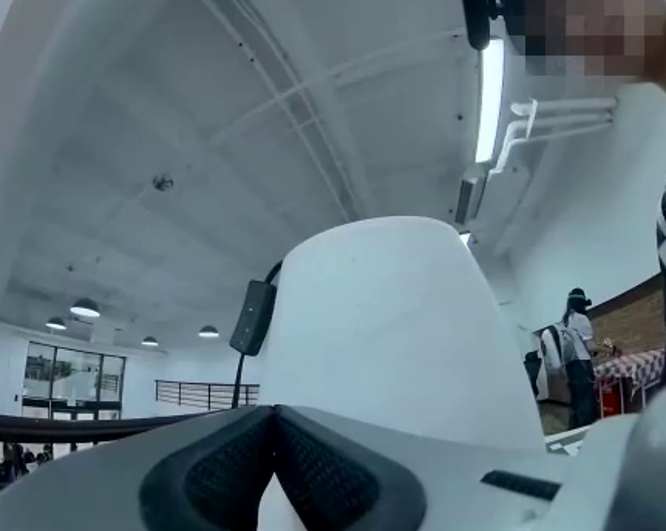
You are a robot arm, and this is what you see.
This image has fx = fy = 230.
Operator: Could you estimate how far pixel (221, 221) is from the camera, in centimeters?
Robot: 360.6 centimeters
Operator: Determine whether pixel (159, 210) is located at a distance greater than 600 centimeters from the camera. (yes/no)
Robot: no
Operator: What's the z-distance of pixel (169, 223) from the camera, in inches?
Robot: 129.0 inches
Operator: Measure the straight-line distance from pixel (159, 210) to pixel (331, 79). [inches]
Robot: 117.9 inches
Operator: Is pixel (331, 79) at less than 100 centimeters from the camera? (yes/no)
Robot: no
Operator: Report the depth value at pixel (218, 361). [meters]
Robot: 5.809 meters
